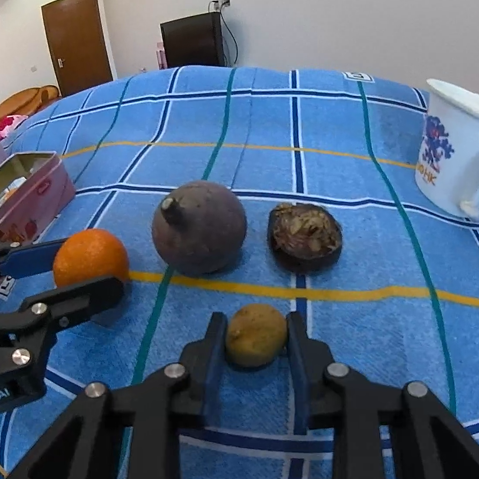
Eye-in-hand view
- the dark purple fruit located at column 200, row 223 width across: 4.9 centimetres
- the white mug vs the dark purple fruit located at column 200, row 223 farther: the white mug
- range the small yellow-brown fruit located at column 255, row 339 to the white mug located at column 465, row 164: 19.0 centimetres
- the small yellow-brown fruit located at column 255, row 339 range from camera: 10.1 centimetres
